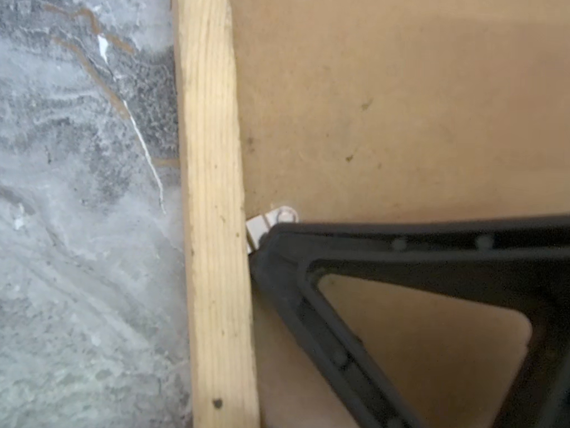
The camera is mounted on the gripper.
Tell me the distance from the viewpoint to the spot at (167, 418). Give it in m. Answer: Maybe 0.098 metres.
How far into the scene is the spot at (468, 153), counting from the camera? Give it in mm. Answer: Around 133 millimetres.
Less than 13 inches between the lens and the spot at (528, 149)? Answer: Yes.
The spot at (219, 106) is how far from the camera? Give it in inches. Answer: It's 3.9 inches away.
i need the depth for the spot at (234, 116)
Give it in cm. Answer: Depth: 10.0 centimetres.
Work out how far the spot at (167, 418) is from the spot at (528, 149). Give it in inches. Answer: It's about 5.5 inches.
